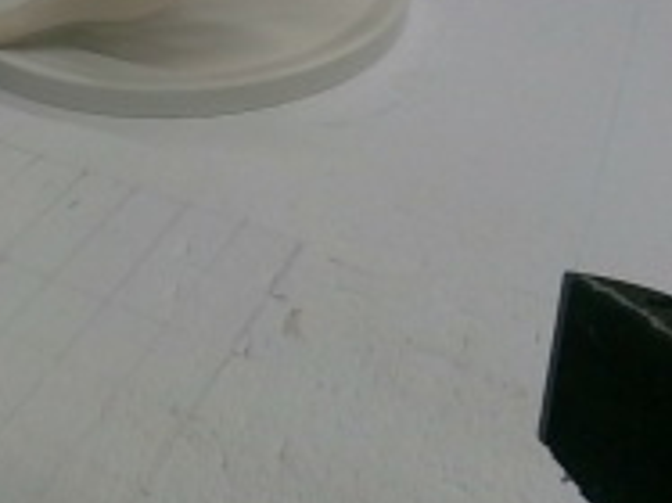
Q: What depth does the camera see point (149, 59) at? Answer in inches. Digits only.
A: 11.4
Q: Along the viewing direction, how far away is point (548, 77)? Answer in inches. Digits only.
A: 12.8
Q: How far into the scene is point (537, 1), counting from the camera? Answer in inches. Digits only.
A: 14.7
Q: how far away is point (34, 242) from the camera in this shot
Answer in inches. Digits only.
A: 8.9
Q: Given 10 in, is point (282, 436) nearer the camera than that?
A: Yes.
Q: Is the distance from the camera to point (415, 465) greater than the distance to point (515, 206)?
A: No.
